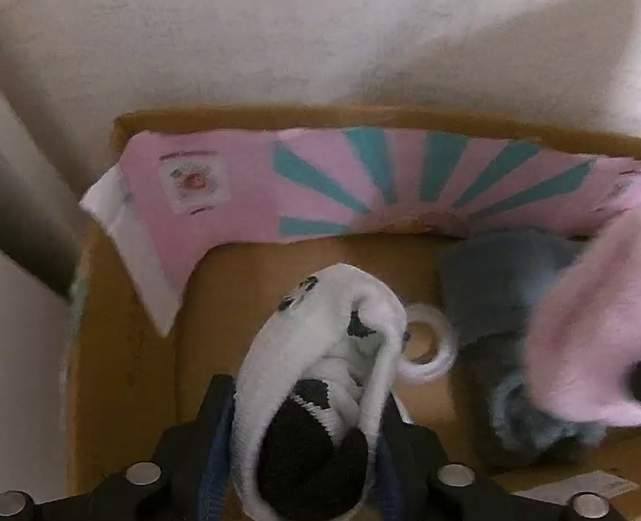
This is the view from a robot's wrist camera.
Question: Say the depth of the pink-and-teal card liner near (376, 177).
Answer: approx. 8.7 inches

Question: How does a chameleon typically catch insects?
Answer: A chameleon catches insects by rapidly projecting its long, sticky tongue.

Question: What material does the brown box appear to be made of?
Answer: Cardboard.

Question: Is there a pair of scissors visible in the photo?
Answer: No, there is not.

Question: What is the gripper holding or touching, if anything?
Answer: A white and black rolled fabric item, resembling socks.

